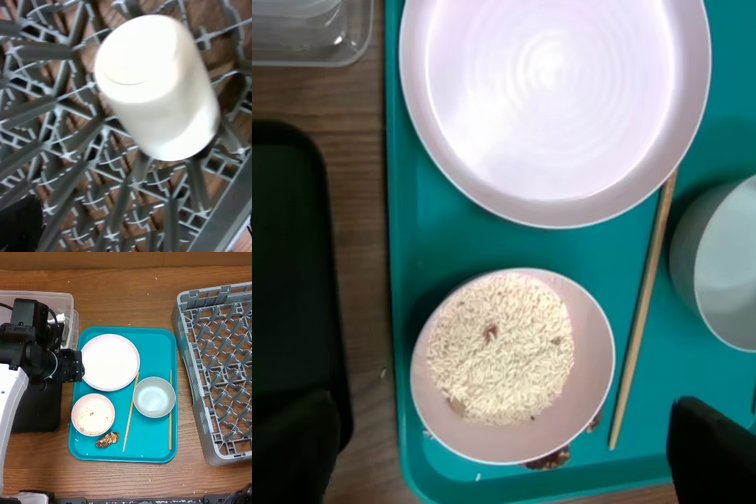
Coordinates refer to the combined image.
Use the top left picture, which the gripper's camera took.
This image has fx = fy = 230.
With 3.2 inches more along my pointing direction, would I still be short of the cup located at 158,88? no
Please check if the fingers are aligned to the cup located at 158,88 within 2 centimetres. no
